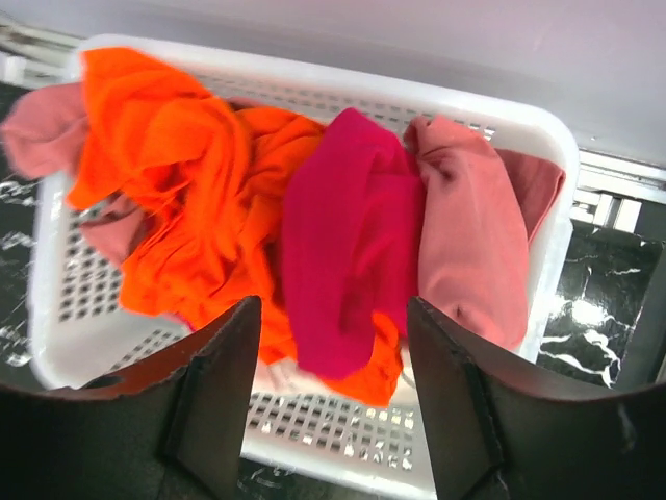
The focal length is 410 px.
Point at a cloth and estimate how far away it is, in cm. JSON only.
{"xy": [352, 219], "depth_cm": 21.3}
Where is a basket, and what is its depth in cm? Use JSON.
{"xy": [355, 445], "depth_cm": 29.4}
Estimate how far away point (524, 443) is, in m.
0.059
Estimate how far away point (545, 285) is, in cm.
24.7
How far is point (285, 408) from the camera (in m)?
0.314
